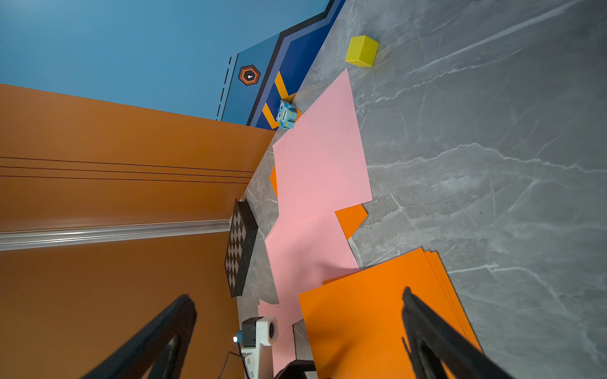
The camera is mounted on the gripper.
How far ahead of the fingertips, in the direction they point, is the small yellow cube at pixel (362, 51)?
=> Along the tool axis, the small yellow cube at pixel (362, 51) sits beyond the tool tip by 27.5 centimeters.
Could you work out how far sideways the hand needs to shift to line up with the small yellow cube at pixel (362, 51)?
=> With respect to the gripper tips, the lateral displacement of the small yellow cube at pixel (362, 51) is 8.6 centimeters to the right.
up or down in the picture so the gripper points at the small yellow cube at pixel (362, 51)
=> In this camera frame, the fingers aim at the small yellow cube at pixel (362, 51) once they move up.
